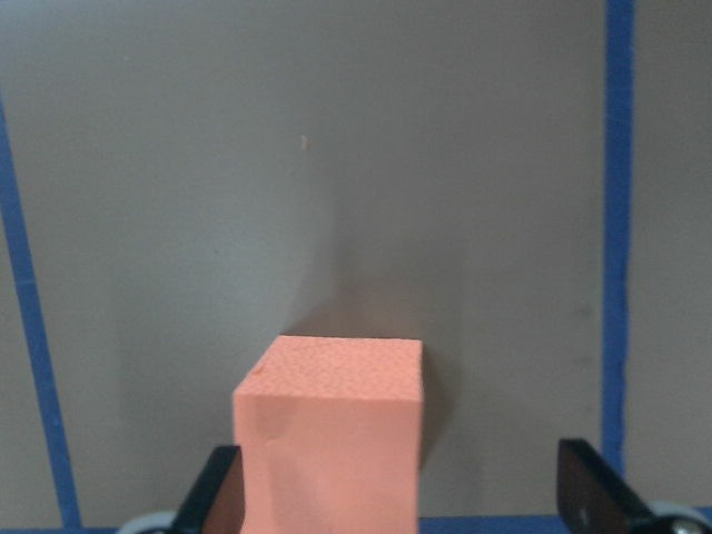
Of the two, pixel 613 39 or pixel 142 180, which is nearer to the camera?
pixel 613 39

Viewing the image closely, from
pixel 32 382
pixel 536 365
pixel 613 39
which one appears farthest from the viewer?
pixel 32 382

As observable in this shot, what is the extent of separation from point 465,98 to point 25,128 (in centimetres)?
17.7

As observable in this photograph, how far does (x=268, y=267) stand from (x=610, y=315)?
0.137m

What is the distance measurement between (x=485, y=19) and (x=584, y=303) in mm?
113

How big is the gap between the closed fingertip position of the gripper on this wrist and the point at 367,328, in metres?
0.062

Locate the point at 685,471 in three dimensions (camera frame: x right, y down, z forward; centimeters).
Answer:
(13.5, 8.3, 21.0)

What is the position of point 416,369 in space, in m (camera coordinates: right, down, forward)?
(0.021, 0.035, 0.180)

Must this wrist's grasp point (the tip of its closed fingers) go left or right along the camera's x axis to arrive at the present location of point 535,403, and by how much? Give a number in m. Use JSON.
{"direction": "right", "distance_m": 0.061}

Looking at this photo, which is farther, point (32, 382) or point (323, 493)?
point (32, 382)

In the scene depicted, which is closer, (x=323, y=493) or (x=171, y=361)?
(x=323, y=493)

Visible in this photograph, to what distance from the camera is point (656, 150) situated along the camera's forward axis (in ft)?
0.624

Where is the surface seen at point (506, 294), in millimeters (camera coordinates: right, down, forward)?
(59, 10, 204)

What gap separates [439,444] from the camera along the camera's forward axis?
217mm

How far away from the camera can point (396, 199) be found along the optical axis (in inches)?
7.94

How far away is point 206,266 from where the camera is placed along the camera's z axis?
0.699ft

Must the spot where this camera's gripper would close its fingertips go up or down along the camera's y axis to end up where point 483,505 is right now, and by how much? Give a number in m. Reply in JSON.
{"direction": "down", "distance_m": 0.044}

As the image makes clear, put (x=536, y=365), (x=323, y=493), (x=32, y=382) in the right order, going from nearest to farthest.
(x=323, y=493), (x=536, y=365), (x=32, y=382)

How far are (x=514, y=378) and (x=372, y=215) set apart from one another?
0.288 ft

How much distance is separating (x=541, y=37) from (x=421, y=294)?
105 millimetres

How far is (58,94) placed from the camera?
8.11 inches

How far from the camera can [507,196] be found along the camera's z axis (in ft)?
0.649

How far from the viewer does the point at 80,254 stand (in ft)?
0.711

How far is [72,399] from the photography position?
0.750 feet

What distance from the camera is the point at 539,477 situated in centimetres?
21.6

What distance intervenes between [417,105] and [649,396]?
0.147m

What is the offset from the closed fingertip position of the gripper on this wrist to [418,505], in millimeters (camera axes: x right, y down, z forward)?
(14, 45, 63)
